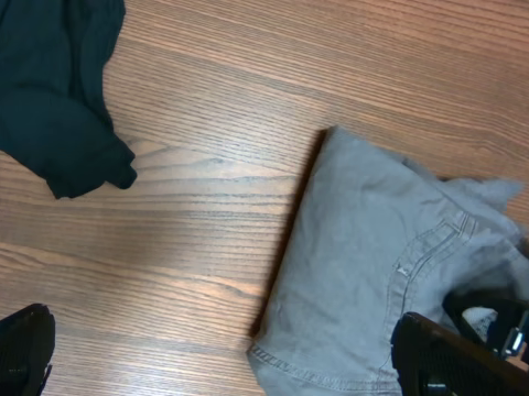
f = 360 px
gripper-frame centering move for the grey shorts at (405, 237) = Right by 18 cm and down by 12 cm
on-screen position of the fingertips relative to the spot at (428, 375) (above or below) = Above
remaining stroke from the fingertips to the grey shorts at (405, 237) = 24 cm
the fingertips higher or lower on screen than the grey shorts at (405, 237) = Lower
